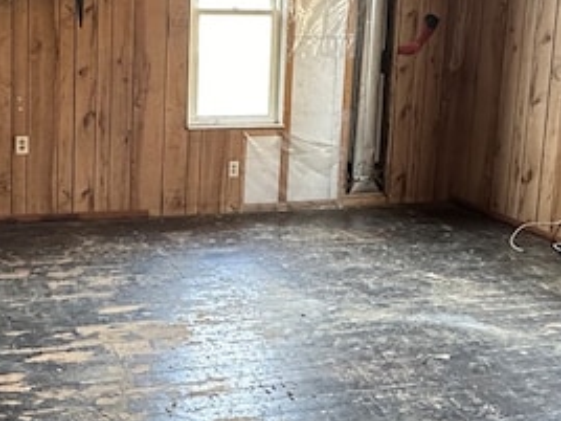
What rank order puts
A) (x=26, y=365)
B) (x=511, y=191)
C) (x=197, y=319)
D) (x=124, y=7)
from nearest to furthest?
(x=26, y=365), (x=197, y=319), (x=124, y=7), (x=511, y=191)

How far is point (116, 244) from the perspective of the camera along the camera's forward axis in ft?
12.0

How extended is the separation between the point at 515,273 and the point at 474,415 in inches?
61.3

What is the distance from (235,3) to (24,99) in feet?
5.15

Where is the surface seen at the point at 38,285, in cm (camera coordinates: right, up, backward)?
(-119, -38, -302)

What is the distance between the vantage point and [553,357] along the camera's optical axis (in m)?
3.00

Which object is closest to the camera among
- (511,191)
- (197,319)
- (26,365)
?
(26,365)

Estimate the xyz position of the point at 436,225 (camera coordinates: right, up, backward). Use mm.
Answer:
(984, -57, -4653)

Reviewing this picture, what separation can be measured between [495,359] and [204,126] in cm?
218

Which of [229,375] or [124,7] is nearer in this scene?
[229,375]

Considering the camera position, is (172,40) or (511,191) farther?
(511,191)

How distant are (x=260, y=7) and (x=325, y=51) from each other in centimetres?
56

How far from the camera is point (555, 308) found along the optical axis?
3481 millimetres

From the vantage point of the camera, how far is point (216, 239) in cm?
393

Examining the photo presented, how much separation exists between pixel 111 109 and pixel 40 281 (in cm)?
133

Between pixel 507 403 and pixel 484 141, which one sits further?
pixel 484 141

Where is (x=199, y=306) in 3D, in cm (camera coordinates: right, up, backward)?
(-39, -43, -303)

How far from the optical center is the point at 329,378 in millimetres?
2607

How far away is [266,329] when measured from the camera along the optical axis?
291cm

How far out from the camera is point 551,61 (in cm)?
432

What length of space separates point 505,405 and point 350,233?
5.95 feet

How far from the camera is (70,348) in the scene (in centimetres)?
253

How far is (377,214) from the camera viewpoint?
4.77 m
